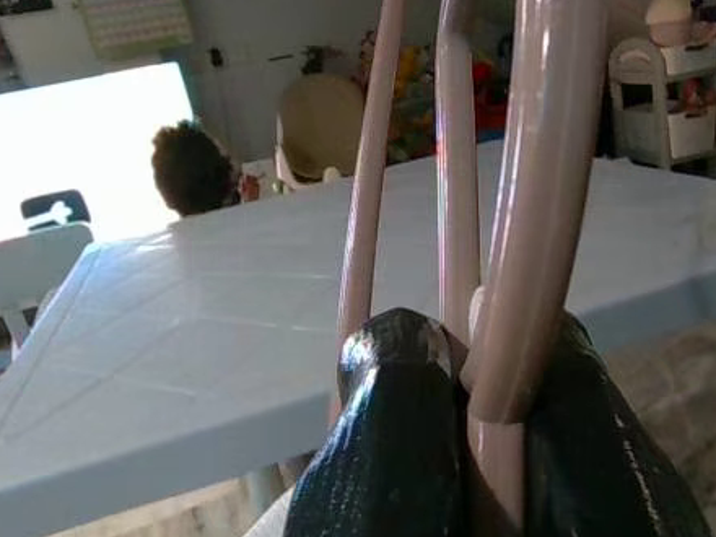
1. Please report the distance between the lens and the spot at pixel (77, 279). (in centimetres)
Around 93.3 cm
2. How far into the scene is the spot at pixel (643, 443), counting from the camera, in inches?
Around 2.4 in
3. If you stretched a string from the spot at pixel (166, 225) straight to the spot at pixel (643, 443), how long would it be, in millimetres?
Around 1161 mm
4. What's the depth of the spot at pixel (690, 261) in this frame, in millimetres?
Around 518 mm
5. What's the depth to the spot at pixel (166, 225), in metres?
Around 1.164 m
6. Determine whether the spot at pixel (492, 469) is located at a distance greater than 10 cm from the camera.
No
